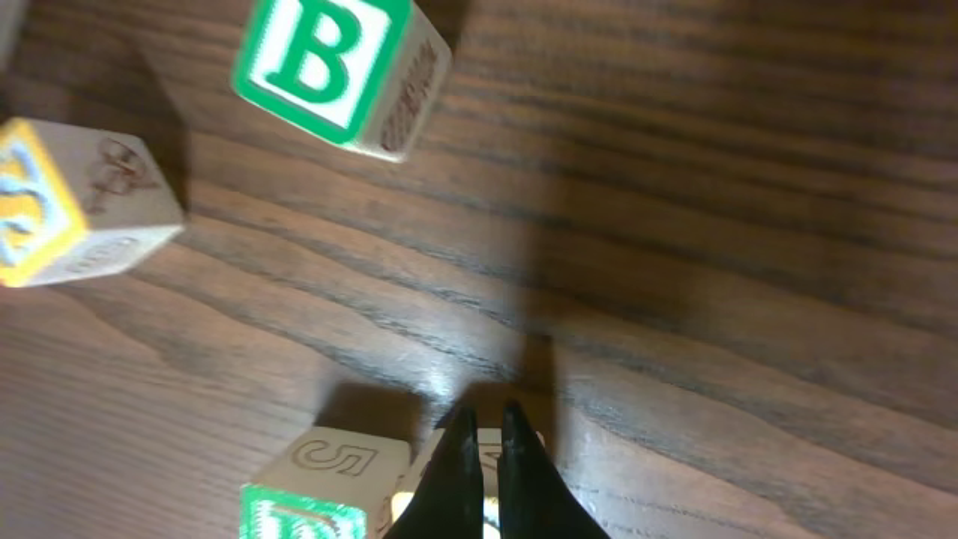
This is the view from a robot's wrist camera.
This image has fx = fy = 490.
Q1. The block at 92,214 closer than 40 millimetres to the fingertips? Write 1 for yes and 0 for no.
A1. 0

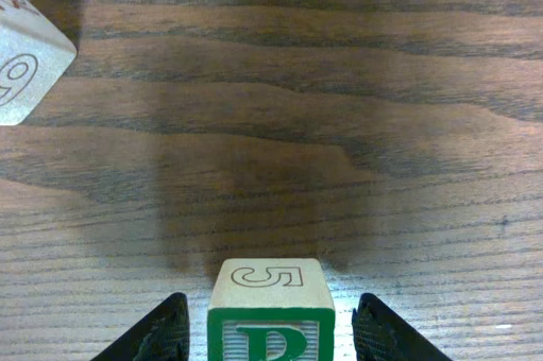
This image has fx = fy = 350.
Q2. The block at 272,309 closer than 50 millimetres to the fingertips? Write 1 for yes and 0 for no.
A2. 1

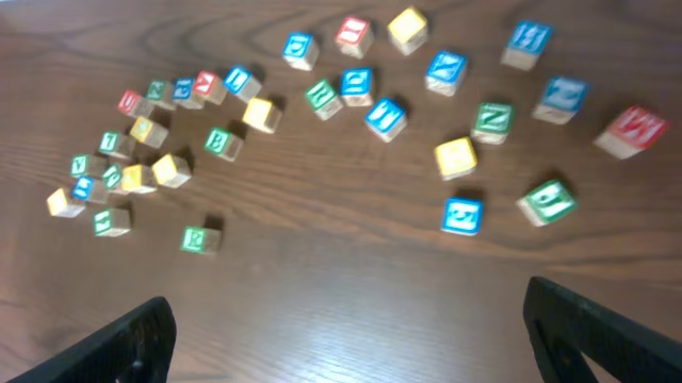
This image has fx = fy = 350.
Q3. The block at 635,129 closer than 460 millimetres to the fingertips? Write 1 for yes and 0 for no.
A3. 1

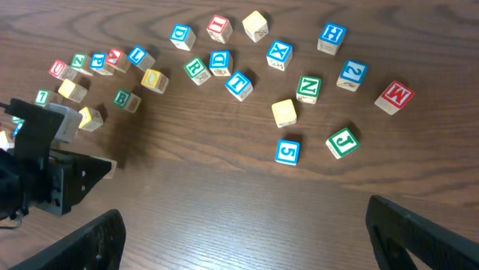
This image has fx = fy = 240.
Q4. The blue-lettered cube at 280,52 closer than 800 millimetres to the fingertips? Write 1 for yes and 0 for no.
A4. 1

